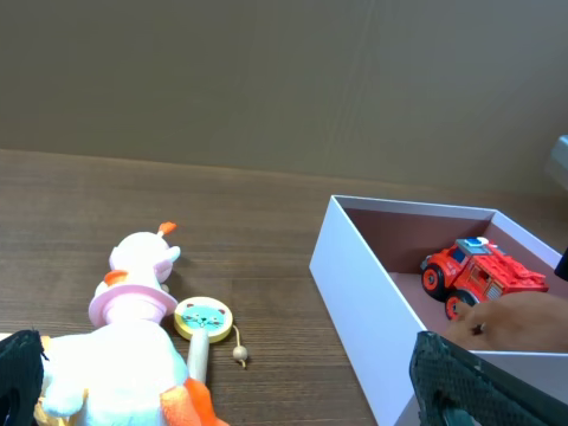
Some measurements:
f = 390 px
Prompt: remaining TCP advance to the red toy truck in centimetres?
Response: About 22.9 cm.

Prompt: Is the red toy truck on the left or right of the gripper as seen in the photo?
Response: Right.

